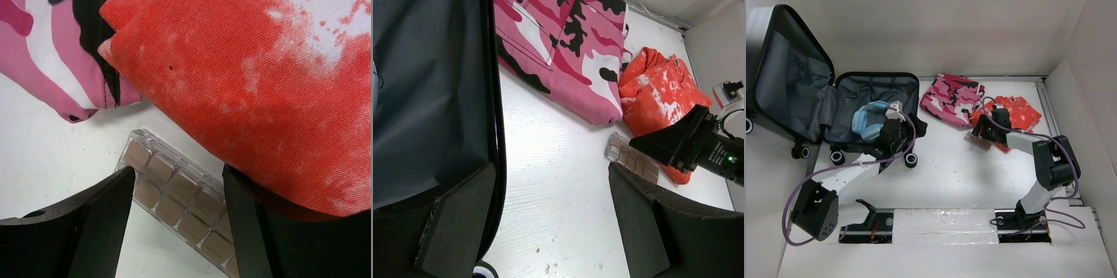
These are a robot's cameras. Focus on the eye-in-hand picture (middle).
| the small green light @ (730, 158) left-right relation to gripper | right |
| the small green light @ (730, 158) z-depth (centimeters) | 31.0 |
